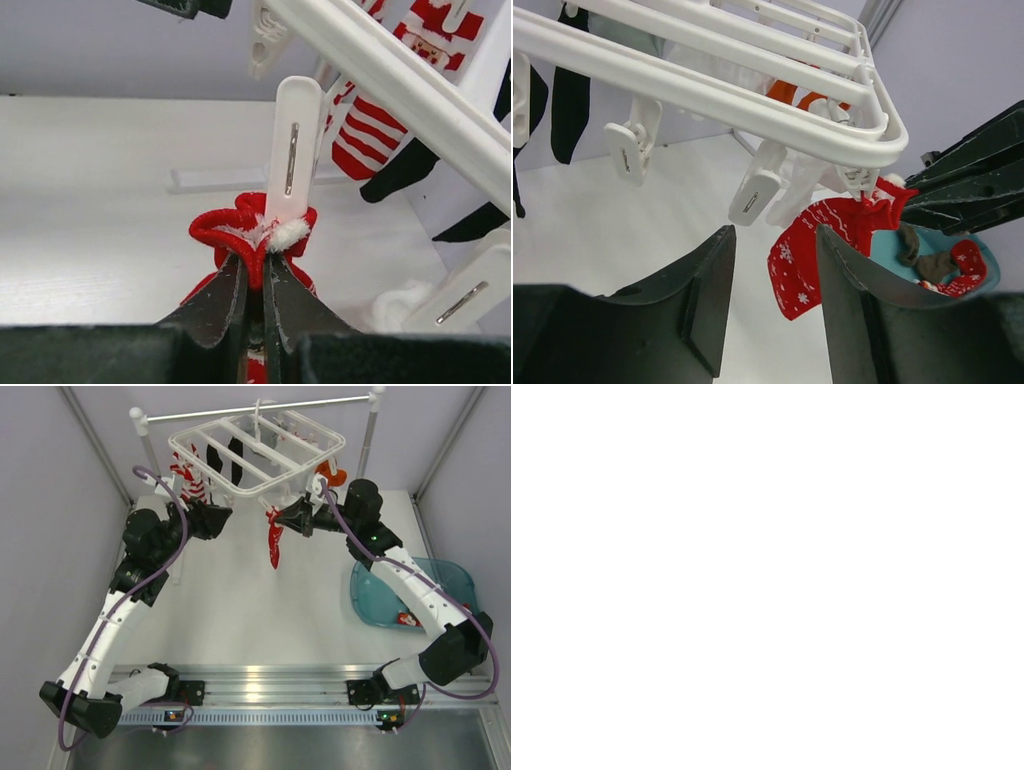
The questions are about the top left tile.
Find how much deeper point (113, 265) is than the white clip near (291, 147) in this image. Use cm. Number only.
39.5
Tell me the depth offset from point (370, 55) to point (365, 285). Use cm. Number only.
46.5
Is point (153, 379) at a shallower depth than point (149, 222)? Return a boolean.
true
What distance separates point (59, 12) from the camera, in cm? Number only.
65.0
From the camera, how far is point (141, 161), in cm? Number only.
64.4
